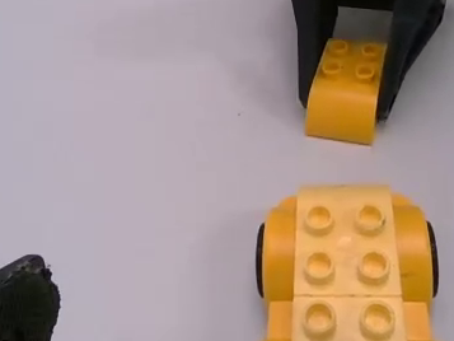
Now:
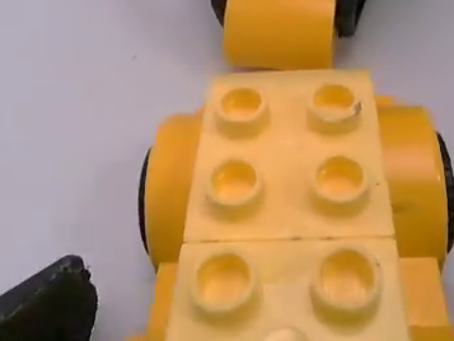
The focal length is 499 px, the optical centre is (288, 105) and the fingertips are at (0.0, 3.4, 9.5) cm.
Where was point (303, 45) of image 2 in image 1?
[355, 126]
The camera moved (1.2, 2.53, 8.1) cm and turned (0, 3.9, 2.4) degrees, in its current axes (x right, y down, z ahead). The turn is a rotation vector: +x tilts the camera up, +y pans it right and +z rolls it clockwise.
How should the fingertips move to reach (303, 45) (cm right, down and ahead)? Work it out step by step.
Same point in image 1: (355, 126)
Lens distortion: small
Corrected for the turn = (355, 126) rotated by (0, -3.9, -2.4) degrees = (322, 124)
Disparity in y = 124 - 45 = 79 px
Pixels from centre = 124 - 105 = 19 px
Depth = (focal length × move down - pixels from centre × move ahead) / disparity = (499 × 2.53 - 19 × 8.1) / 79 = (1262.47 - 153.9) / 79 = 1108.57 / 79 = 14.0 cm
Right of the camera = (x - centre x) × depth / focal length = (303 - 288) × 14.0 / 499 = 0.4 cm
Down from the camera = (y - centre y) × depth / focal length = (45 - 105) × 14.0 / 499 = -1.7 cm
From the fingertips = (right, down, depth) - fingertips = (0.4, -1.7, 14.0) - (0.0, 3.4, 9.5) = (0.4, -5.1, 4.5) cm
Between the fingers? no
